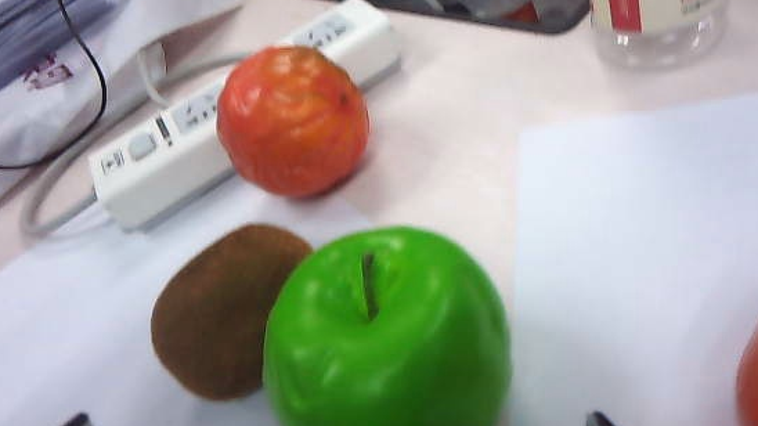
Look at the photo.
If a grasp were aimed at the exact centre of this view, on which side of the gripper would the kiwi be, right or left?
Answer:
Left.
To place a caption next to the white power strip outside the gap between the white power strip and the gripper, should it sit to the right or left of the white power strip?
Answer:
Left.
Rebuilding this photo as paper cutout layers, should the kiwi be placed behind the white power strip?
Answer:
No.
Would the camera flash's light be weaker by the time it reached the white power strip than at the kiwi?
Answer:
Yes.
